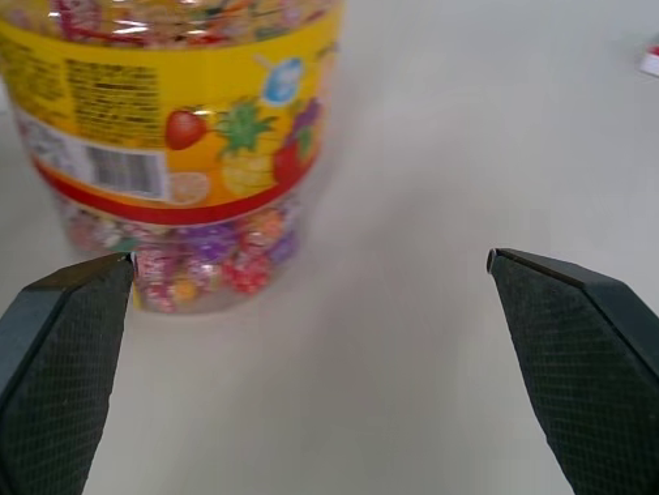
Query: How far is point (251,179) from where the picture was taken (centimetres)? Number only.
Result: 19.7
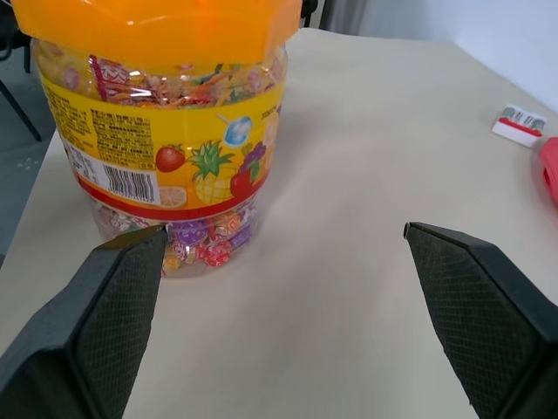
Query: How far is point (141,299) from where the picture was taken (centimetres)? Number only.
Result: 7.9
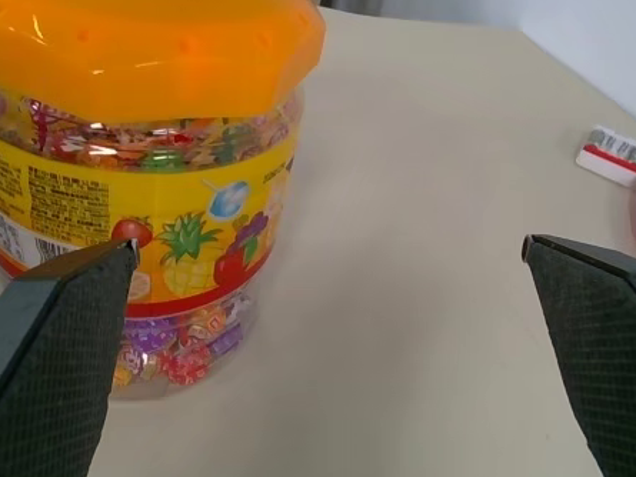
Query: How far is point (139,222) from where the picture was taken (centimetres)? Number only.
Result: 20.0
